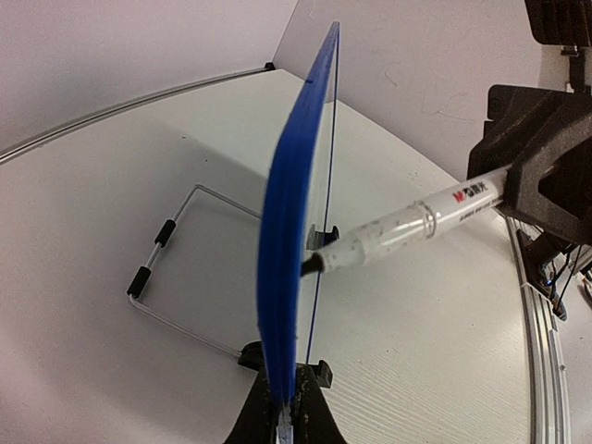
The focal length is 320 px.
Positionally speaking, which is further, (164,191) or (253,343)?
(164,191)

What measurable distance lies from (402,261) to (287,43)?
66.3 cm

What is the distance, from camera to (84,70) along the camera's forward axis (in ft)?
1.105

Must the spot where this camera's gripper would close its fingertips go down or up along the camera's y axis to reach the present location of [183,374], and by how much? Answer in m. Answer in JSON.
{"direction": "down", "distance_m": 0.065}

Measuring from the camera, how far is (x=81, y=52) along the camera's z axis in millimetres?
314

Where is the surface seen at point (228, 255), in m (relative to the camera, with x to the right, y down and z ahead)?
(-0.057, 0.038, 0.300)

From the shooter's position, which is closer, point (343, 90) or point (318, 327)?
point (318, 327)

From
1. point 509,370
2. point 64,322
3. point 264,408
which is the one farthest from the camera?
point 509,370

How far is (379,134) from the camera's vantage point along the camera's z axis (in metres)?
0.684

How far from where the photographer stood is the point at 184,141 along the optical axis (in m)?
0.398

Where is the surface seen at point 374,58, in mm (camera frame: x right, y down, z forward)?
(211, -385, 686)

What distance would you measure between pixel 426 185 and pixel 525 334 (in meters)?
0.344

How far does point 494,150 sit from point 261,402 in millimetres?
107

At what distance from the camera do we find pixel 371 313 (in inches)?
12.32

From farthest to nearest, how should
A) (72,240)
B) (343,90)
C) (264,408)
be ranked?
(343,90) > (72,240) > (264,408)

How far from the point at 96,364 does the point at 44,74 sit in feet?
1.125

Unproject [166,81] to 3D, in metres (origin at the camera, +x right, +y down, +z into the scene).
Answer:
(-0.219, -0.241, 0.502)

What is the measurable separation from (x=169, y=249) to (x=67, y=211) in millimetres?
113

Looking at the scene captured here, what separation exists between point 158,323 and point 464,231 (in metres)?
0.530

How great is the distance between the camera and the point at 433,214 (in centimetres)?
7.2

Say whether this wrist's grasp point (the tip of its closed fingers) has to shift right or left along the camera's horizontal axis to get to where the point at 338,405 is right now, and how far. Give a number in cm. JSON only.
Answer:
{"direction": "right", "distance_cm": 4.1}

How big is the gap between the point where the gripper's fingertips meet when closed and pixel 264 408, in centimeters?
2.7

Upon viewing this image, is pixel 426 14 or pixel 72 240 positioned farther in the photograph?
pixel 426 14

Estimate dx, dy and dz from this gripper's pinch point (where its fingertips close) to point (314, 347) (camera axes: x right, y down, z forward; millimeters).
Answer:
(24, 64, 169)

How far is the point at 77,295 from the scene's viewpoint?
0.210m

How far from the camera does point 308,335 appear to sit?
10.59 inches

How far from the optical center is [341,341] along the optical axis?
0.906ft
